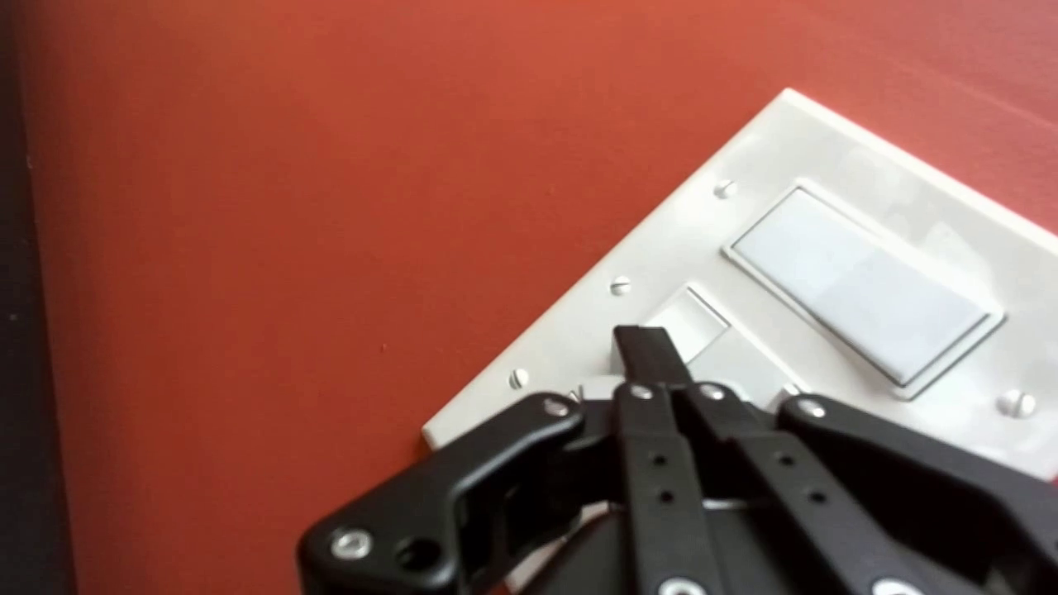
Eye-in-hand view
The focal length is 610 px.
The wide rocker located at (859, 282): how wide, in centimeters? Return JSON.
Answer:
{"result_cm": 3.2}
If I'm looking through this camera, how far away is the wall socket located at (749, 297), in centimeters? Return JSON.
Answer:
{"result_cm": 17.5}
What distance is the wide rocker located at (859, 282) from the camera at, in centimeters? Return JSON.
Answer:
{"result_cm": 16.3}
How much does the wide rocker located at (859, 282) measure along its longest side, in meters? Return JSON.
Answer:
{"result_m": 0.064}
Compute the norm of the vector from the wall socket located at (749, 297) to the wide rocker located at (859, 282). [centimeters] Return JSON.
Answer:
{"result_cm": 2.8}
